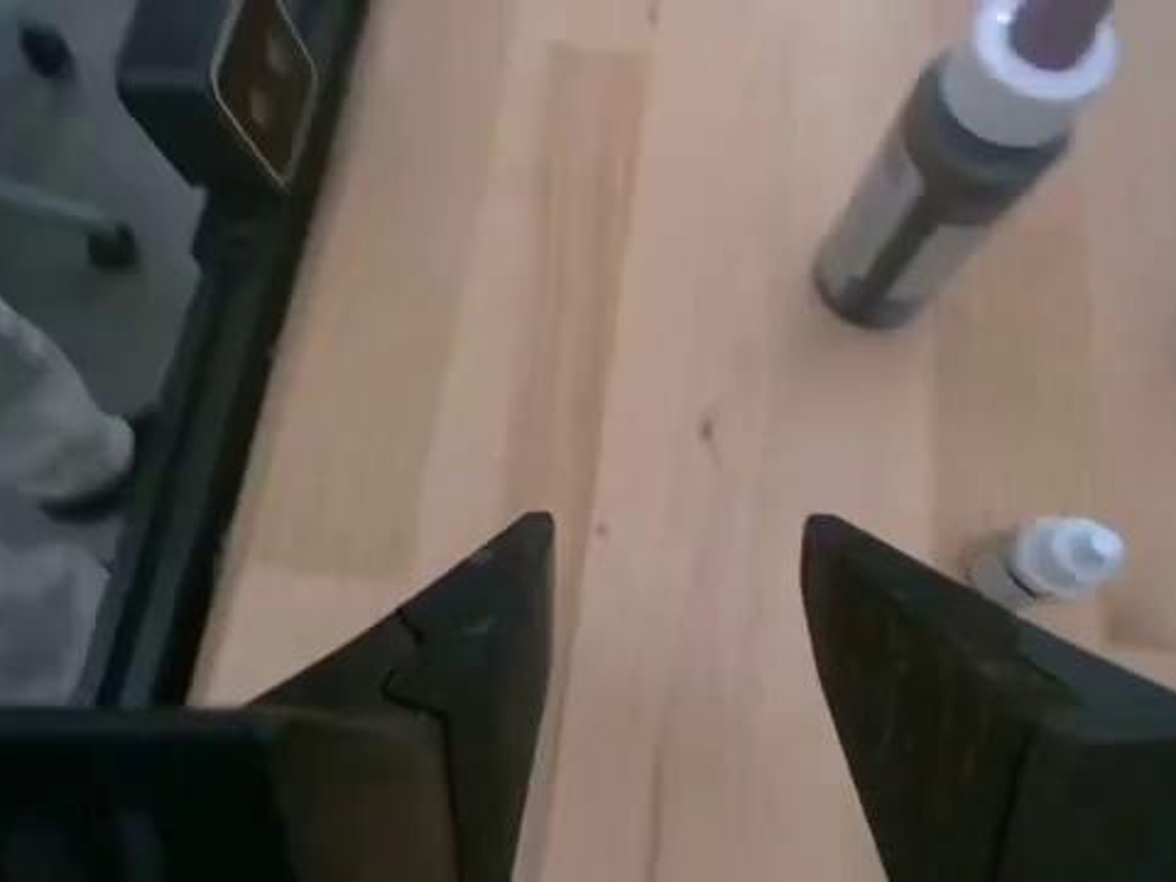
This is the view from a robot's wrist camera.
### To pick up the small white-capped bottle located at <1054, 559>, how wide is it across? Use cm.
1.8 cm.

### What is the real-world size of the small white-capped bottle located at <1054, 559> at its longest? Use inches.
1.5 in.

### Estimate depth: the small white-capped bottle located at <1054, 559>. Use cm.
17.7 cm.

